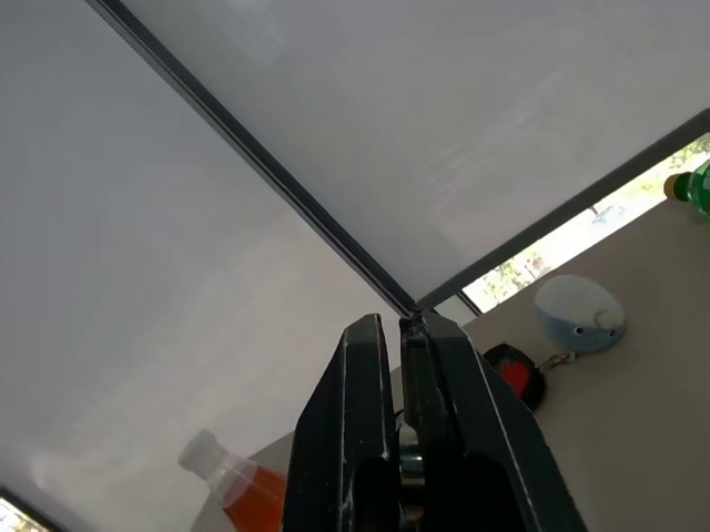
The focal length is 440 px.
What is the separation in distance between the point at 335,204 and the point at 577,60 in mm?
441

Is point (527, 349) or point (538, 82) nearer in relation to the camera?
point (527, 349)

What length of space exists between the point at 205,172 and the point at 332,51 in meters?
0.328

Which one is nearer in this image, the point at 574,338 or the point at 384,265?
the point at 574,338

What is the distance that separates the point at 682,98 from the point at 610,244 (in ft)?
0.814

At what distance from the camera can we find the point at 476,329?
1.931ft

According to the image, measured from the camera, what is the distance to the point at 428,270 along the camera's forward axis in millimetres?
839

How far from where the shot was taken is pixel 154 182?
0.842 m

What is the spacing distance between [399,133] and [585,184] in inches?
11.73

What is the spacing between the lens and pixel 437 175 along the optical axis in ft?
2.398

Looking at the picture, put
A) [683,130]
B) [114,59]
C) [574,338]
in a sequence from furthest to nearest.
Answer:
1. [114,59]
2. [683,130]
3. [574,338]

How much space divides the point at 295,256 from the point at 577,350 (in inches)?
22.56

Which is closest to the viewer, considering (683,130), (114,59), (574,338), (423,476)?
(423,476)

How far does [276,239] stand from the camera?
2.840ft

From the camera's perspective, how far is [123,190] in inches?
33.60

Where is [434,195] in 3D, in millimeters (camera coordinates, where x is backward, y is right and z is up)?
(-753, 145, 122)

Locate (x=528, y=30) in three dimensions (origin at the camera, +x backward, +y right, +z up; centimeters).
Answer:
(-58.0, 24.0, 31.7)

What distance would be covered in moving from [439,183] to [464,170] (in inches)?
1.84

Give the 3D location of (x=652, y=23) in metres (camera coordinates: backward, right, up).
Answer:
(-0.543, 0.380, 0.306)

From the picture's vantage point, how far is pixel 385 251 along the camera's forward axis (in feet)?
2.762

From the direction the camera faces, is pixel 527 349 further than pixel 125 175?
No

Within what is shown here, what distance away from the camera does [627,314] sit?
42.2 centimetres

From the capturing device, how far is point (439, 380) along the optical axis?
0.073 metres
